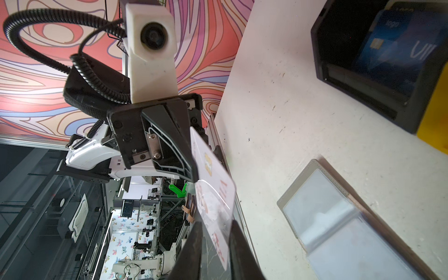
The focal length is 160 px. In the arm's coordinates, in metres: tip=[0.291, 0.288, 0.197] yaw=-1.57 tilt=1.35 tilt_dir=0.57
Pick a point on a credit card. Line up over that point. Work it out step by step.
Credit card: at (216, 196)
Spot straight below the gripper: (220, 229)
Gap right in the picture ≈ 0.011 m (as if seen from straight overhead; perspective puts the point's pixel left of the landing spot)
Gap up in the picture ≈ 0.016 m
Picture right, in the arm's axes = (cos(yaw), sin(yaw)) = (cos(-1.57), sin(-1.57)) = (0.001, -1.000)
Picture up, in the arm's axes = (-sin(yaw), cos(yaw)) = (1.000, 0.001)
Move = gap right · picture right + gap up · picture up = 0.011 · (0.001, -1.000) + 0.016 · (1.000, 0.001) = (0.016, -0.011) m
Goal = tip + move = (0.291, 0.288) + (0.016, -0.011) = (0.307, 0.277) m
Distance to move = √(0.016² + (-0.011)²) = 0.019 m
Already lined up (within 0.02 m)? 0.019 < 0.02, so yes
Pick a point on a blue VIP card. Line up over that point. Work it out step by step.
Blue VIP card: at (392, 48)
Spot straight below the gripper: (220, 229)
Gap right in the picture ≈ 0.079 m
Gap up in the picture ≈ 0.147 m
Picture right, in the arm's axes = (cos(yaw), sin(yaw)) = (cos(-1.57), sin(-1.57)) = (0.001, -1.000)
Picture up, in the arm's axes = (-sin(yaw), cos(yaw)) = (1.000, 0.001)
Move = gap right · picture right + gap up · picture up = 0.079 · (0.001, -1.000) + 0.147 · (1.000, 0.001) = (0.147, -0.079) m
Goal = tip + move = (0.291, 0.288) + (0.147, -0.079) = (0.438, 0.209) m
Distance to move = √(0.147² + (-0.079)²) = 0.167 m
Already lined up (within 0.02 m)? 0.167 ≥ 0.02, so no
